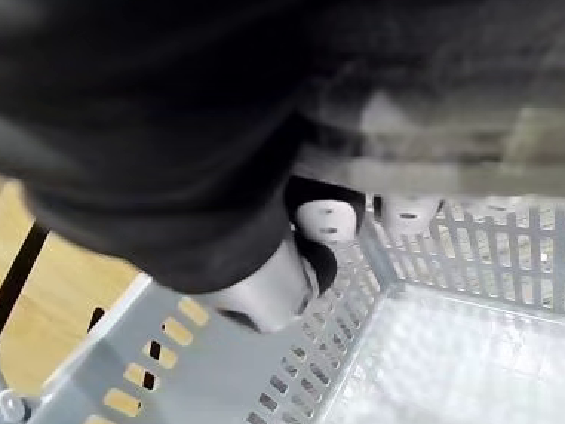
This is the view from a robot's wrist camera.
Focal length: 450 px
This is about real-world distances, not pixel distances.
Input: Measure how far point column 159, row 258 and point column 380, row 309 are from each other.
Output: 30.7 cm
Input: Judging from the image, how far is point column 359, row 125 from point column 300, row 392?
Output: 27.0 cm
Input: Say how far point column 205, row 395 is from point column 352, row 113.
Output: 20.4 cm
